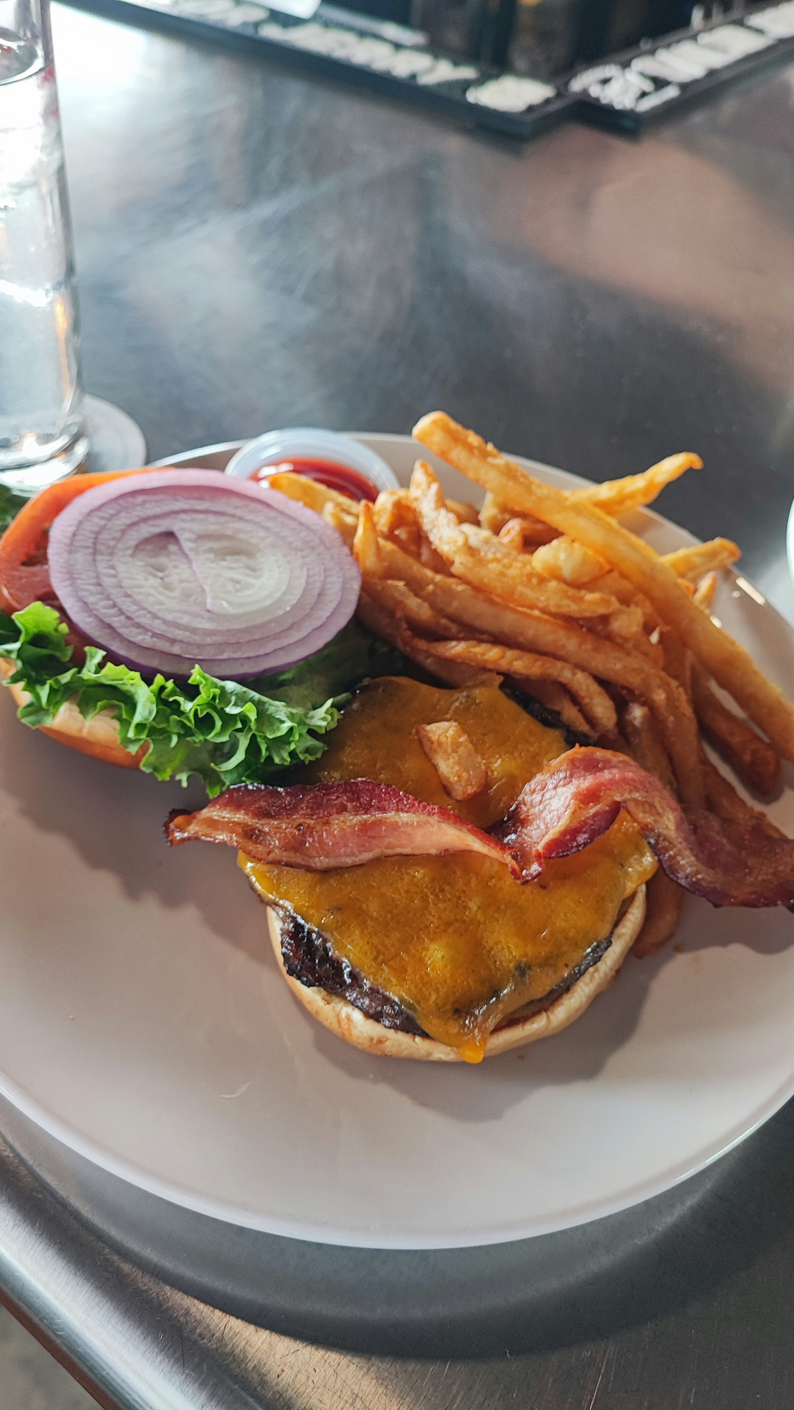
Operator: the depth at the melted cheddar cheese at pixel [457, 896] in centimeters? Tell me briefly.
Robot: 36.5 centimeters from the camera.
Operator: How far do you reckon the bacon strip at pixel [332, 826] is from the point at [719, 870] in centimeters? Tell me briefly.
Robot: About 10.9 centimeters apart.
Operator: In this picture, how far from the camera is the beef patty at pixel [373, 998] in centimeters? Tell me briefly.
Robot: 35.5 centimeters or so.
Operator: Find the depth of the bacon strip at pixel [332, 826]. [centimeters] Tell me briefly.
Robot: Looks like 36.9 centimeters.
